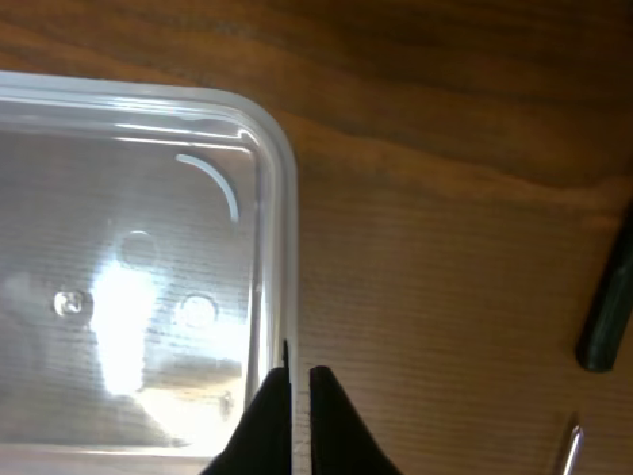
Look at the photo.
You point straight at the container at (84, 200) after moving 3.9 in to the left and 0.2 in up.
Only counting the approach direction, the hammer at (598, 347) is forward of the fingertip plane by 4.1 in.
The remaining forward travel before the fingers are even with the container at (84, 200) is 4.6 in.
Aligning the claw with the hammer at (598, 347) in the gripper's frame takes 5.8 in to the right and 2.6 in down.
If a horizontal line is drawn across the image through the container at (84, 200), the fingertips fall below it.
